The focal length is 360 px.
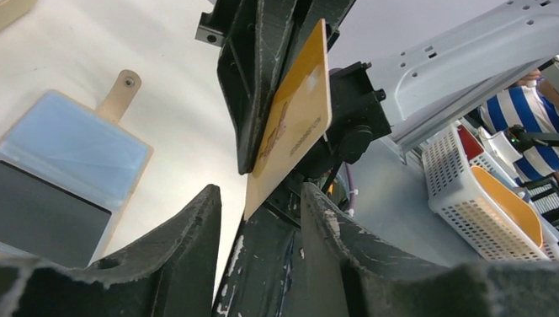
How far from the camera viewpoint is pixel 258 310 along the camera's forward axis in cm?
32.7

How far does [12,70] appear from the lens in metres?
0.29

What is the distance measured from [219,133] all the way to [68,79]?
16.6cm

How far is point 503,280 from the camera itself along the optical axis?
3.3 centimetres

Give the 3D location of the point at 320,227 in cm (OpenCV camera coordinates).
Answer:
(1.1, 1.8, 9.8)

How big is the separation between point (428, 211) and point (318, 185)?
33.3cm

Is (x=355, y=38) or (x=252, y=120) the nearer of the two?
(x=252, y=120)

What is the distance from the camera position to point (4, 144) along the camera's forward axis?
0.830 ft

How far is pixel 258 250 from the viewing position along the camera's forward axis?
1.202 feet

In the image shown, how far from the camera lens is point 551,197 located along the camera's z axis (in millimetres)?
2946

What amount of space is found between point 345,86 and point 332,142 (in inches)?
2.56

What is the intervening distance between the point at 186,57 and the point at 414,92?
282mm

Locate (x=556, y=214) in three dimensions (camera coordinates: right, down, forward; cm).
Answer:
(216.3, 43.5, 291.9)

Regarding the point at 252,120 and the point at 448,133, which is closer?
the point at 252,120

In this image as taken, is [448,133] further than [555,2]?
Yes

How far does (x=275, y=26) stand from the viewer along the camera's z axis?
0.566 feet

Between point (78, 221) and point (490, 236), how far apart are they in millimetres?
688

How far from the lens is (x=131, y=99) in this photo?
13.47 inches

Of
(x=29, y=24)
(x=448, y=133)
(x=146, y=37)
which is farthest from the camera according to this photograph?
(x=448, y=133)

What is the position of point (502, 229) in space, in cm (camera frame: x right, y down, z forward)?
(39.3, 12.5, 66.0)

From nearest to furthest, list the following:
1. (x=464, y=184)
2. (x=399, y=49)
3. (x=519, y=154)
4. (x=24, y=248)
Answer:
(x=24, y=248) → (x=464, y=184) → (x=399, y=49) → (x=519, y=154)

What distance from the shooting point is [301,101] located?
0.13 m

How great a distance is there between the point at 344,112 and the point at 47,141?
0.28 metres
